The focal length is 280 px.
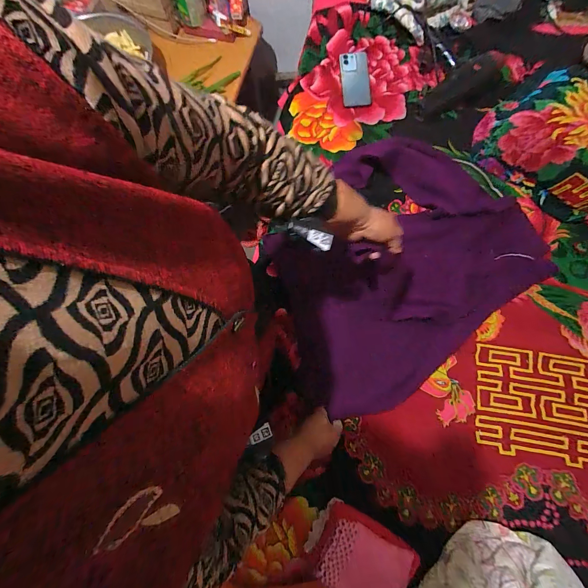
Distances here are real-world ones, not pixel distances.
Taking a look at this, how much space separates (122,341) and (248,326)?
0.431 ft

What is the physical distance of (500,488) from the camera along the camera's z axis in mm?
626

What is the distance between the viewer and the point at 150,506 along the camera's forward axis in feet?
0.552

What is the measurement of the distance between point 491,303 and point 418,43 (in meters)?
0.757

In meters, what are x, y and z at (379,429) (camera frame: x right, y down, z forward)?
(0.191, 0.300, 0.628)

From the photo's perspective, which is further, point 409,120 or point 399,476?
point 409,120

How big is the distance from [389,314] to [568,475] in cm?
53.5

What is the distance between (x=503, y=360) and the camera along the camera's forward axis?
27.26 inches

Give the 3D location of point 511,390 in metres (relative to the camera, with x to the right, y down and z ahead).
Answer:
(0.519, 0.230, 0.674)

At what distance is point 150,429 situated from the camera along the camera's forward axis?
0.176 metres

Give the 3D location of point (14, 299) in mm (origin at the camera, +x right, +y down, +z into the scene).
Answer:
(-121, 3, 122)

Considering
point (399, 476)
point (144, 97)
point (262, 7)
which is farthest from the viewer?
point (262, 7)

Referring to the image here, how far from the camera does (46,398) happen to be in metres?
0.122

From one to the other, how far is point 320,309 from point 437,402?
0.343 m

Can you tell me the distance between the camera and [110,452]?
0.155m

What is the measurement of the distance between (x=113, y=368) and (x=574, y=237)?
1020 mm

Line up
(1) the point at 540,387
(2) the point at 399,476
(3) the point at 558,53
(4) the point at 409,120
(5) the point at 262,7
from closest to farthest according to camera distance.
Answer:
(2) the point at 399,476 < (1) the point at 540,387 < (4) the point at 409,120 < (3) the point at 558,53 < (5) the point at 262,7

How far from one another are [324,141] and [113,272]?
2.460 feet

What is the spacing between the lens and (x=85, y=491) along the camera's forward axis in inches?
5.62

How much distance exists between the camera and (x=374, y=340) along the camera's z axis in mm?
661

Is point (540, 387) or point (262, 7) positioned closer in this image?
point (540, 387)

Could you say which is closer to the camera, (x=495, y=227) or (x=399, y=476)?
(x=399, y=476)

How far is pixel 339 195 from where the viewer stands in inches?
16.09
